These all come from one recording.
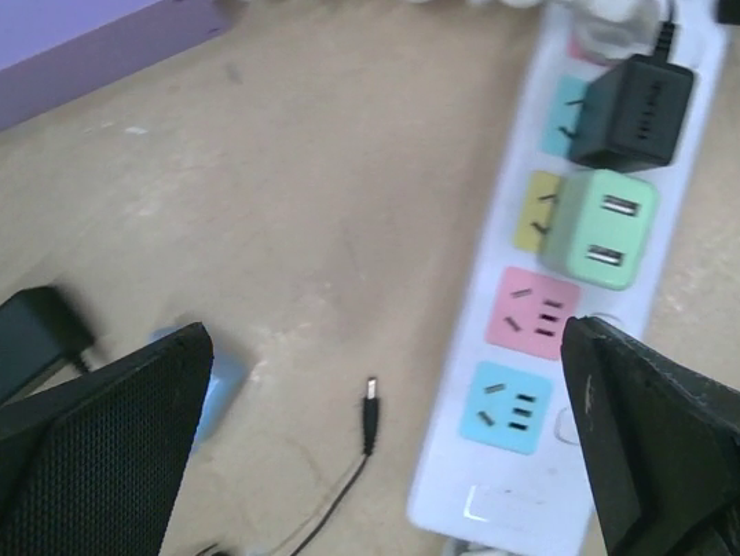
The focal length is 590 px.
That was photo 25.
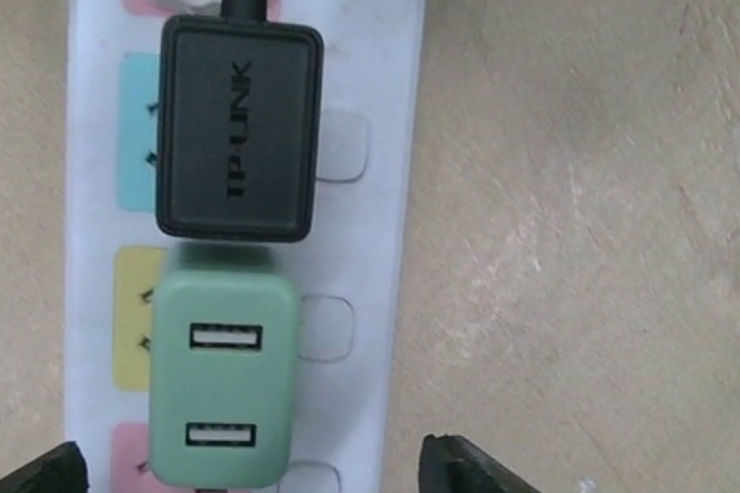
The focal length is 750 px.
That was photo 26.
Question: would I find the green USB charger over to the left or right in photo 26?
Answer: left

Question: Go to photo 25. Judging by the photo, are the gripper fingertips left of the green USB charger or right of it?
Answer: left

